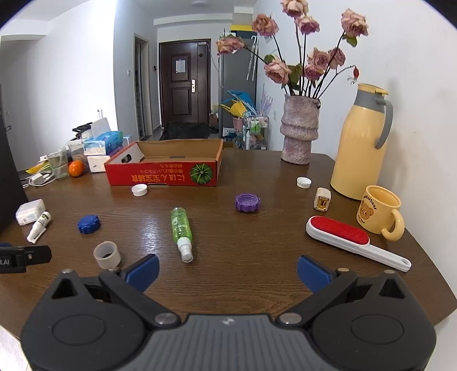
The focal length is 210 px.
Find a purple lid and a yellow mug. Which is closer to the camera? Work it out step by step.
Purple lid: pixel (246, 202), depth ≈ 45.1 cm
Yellow mug: pixel (378, 211), depth ≈ 36.6 cm
Depths: 36.6 < 45.1
Answer: yellow mug
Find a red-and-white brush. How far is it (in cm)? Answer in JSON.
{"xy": [340, 235], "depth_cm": 34.8}
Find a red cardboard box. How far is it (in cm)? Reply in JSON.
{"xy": [172, 164], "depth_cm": 51.7}
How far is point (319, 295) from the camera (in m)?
0.07
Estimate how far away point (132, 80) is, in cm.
283.7
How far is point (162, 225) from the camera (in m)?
0.41
